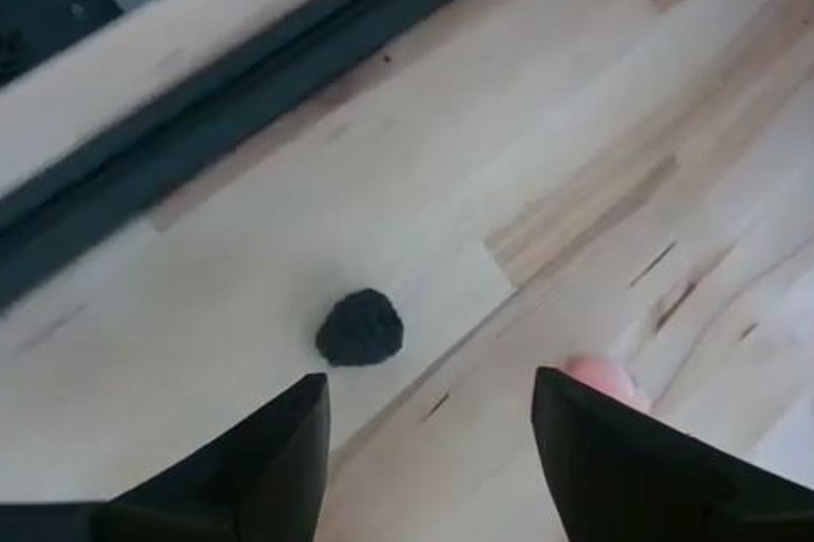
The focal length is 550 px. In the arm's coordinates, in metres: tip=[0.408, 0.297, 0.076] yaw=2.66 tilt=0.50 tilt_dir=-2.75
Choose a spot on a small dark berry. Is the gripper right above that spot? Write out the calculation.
Small dark berry: at (359, 328)
Going straight down, the gripper lands at: (343, 367)
Error right in the picture ≈ 0.005 m
Error up in the picture ≈ 0.013 m
Picture right, in the arm's axes = (cos(yaw), sin(yaw)) = (cos(2.66), sin(2.66)) = (-0.886, 0.463)
Picture up, in the arm's axes = (-sin(yaw), cos(yaw)) = (-0.463, -0.886)
Move = error right × picture right + error up × picture up = 0.005 × (-0.886, 0.463) + 0.013 × (-0.463, -0.886) = (-0.010, -0.009) m
Goal = tip + move = (0.408, 0.297) + (-0.010, -0.009) = (0.398, 0.288) m
Distance to move = √((-0.010)² + (-0.009)²) = 0.013 m
Lined up (within 0.02 m)? 0.013 < 0.02, so yes
